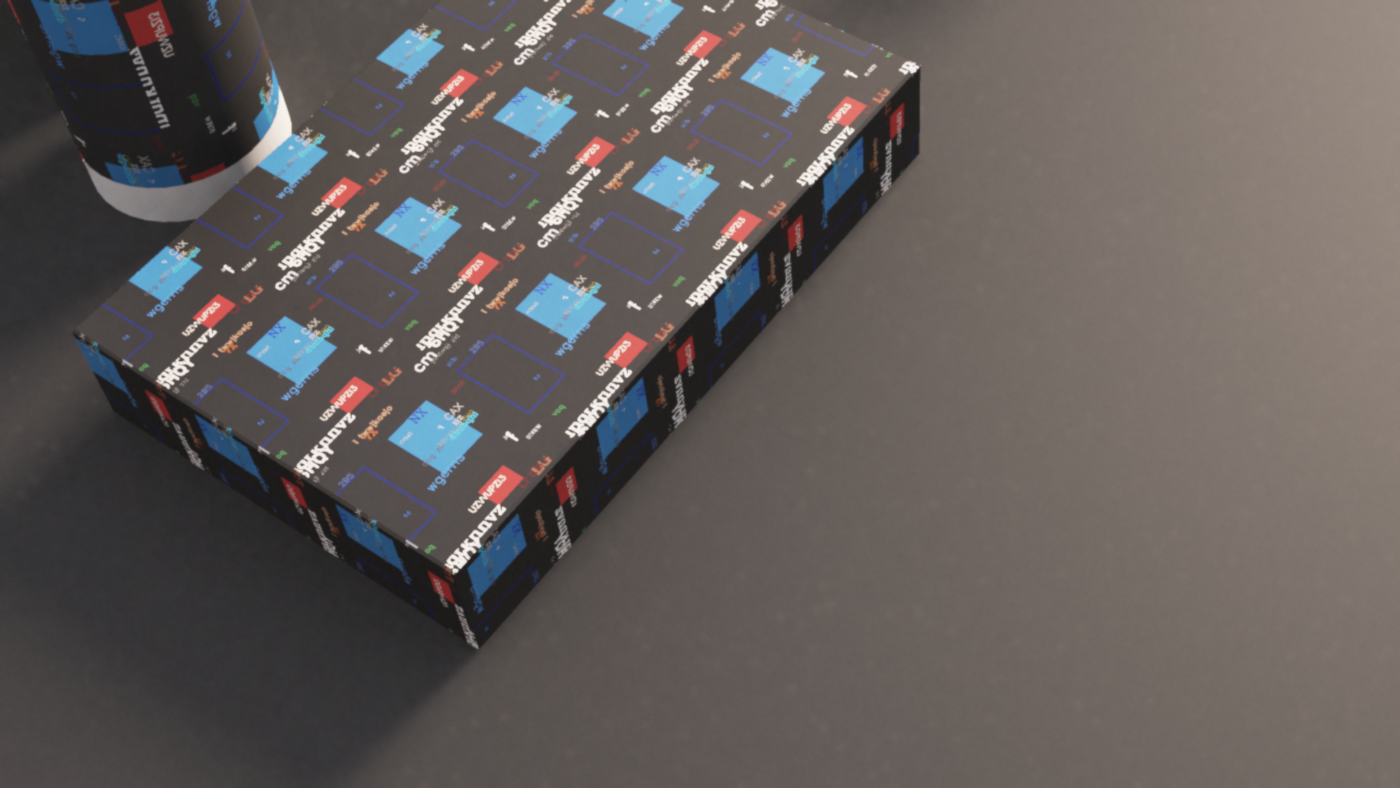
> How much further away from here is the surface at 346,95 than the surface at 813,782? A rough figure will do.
My estimate is 10 cm.
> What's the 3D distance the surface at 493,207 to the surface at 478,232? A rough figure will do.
Roughly 1 cm in a straight line.
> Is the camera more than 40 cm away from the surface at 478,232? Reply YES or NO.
YES.
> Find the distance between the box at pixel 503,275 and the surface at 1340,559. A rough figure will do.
That's roughly 23 cm.
